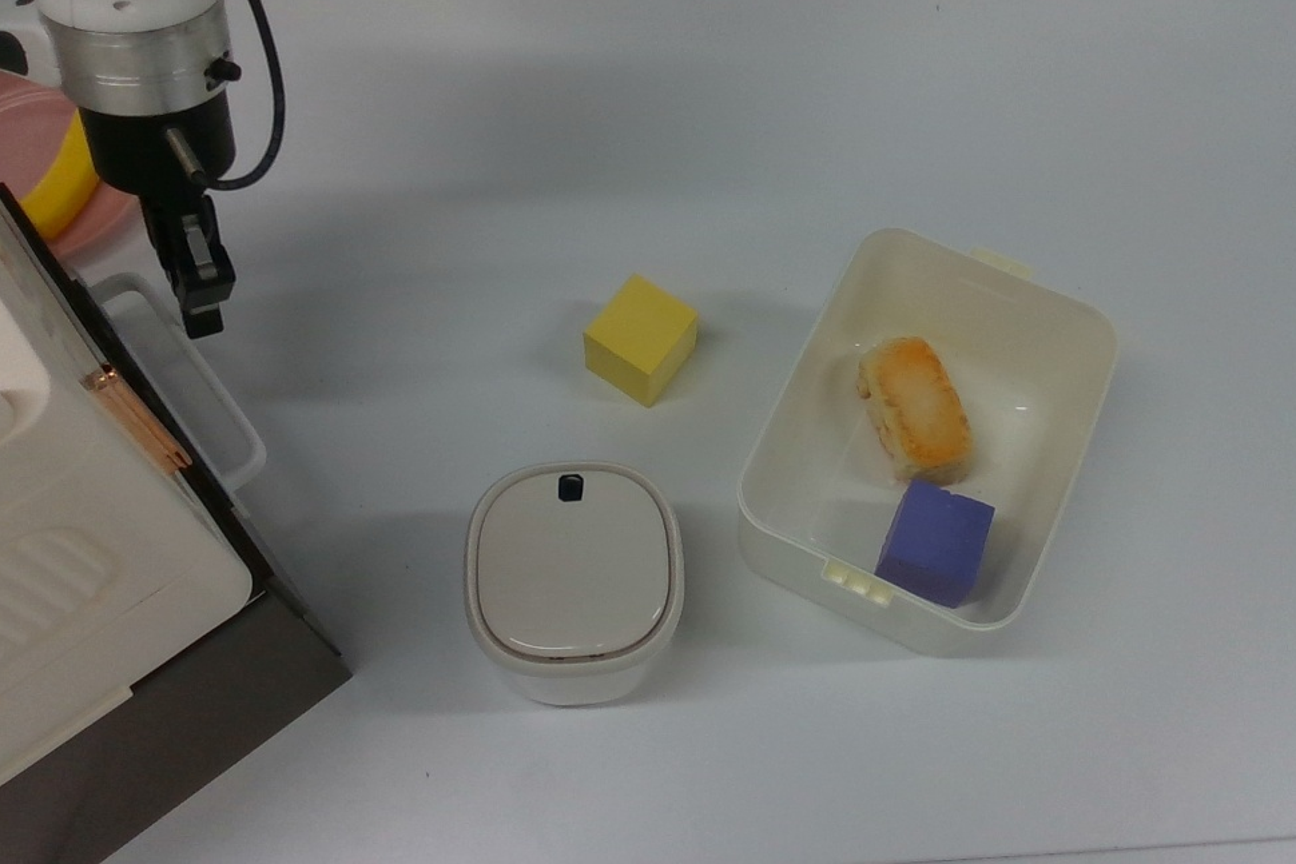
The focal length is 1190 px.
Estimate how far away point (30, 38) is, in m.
0.58
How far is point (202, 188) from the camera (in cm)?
64.6
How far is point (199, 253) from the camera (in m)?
0.66
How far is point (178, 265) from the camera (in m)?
0.69
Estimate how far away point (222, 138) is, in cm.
64.3
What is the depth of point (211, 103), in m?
0.63
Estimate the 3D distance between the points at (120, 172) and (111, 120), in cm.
2.9
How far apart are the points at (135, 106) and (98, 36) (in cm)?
3.9
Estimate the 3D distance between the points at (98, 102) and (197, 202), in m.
0.08
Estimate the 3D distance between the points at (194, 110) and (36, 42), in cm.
7.8
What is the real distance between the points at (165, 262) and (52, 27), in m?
0.16
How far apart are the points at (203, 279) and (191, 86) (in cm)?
11.1
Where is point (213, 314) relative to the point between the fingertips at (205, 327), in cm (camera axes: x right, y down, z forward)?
1.3, -0.7, -2.1
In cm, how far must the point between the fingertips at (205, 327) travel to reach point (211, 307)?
3.0
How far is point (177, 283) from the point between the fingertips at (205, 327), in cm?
5.6
